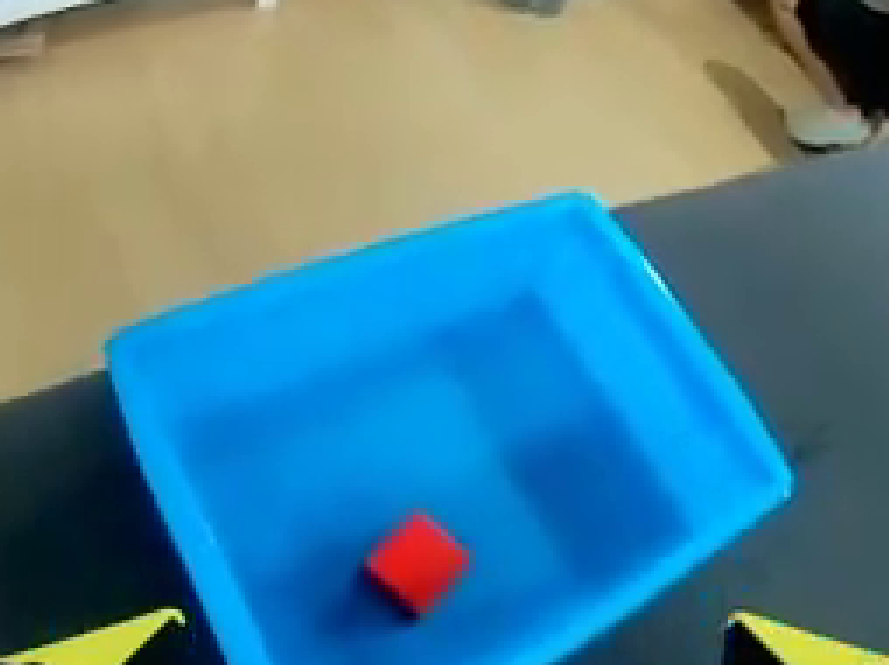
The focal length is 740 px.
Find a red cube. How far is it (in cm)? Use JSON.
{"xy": [414, 565], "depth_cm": 26.8}
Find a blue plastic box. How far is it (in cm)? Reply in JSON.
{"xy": [502, 376], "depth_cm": 35.6}
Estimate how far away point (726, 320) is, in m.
0.421
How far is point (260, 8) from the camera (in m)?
1.613
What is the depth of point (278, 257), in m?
1.258
